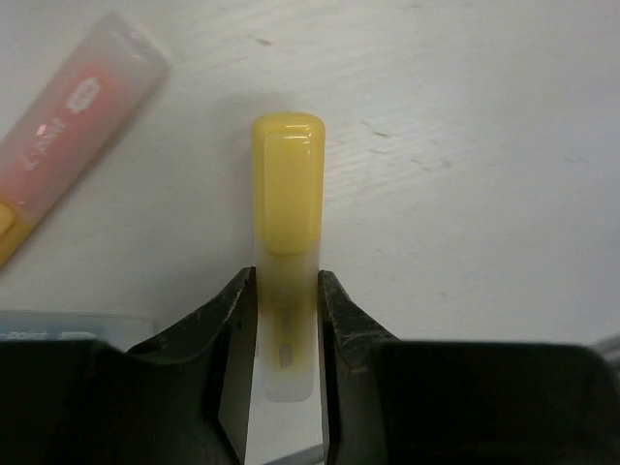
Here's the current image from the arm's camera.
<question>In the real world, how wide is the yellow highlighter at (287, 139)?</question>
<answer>It measures about 2 centimeters.</answer>
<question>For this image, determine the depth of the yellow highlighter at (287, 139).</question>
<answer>Maybe 11 centimeters.</answer>
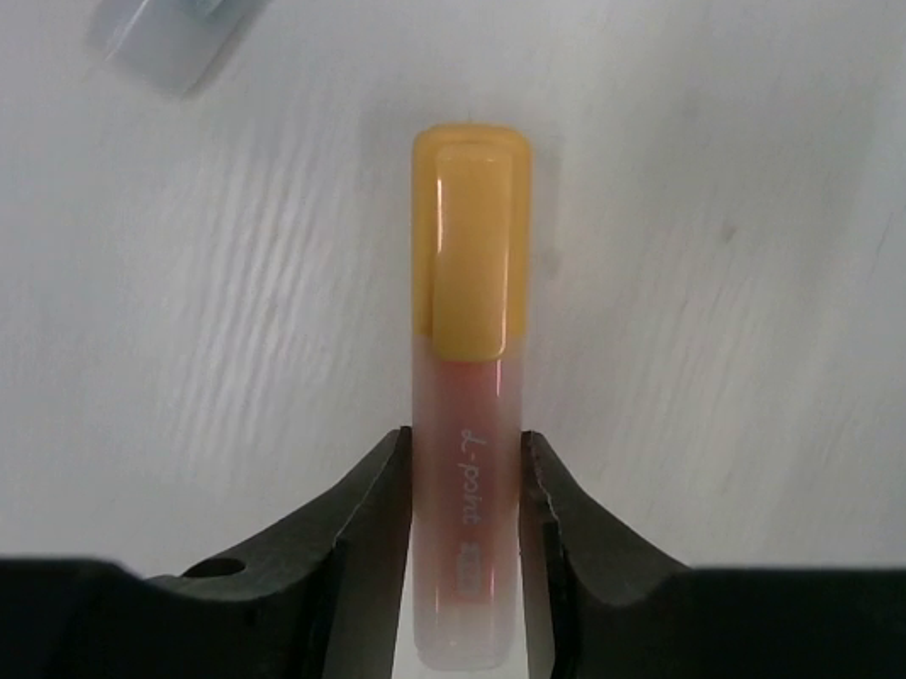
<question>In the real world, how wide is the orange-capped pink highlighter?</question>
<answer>It measures about 2 centimeters.</answer>
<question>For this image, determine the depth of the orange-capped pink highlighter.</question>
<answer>Maybe 12 centimeters.</answer>
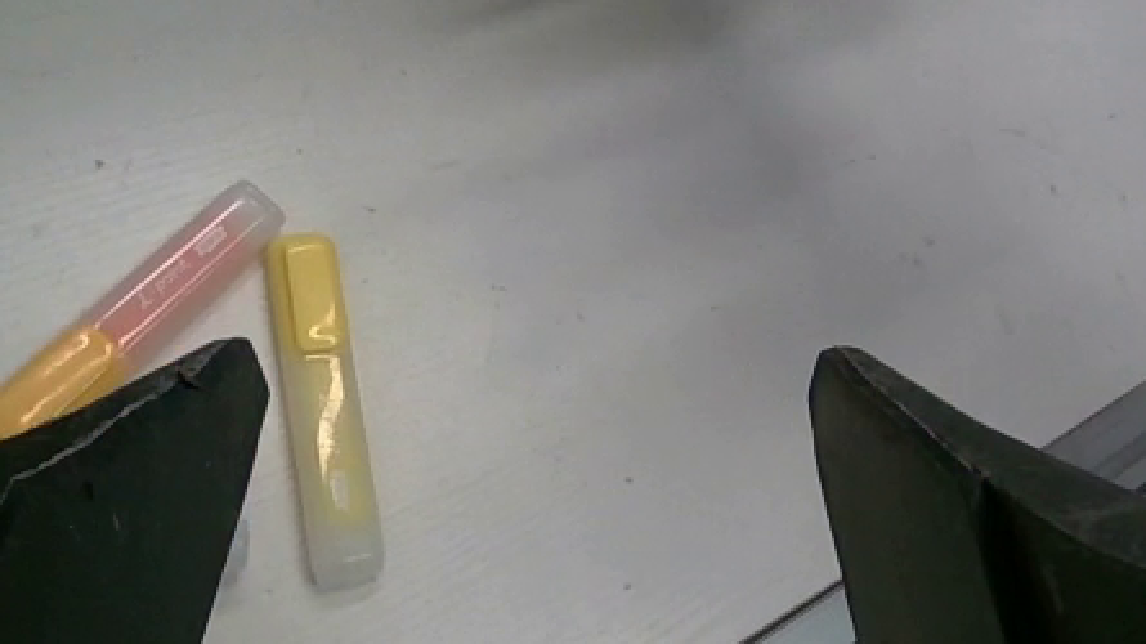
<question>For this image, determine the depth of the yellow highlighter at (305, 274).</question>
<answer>Maybe 34 centimeters.</answer>
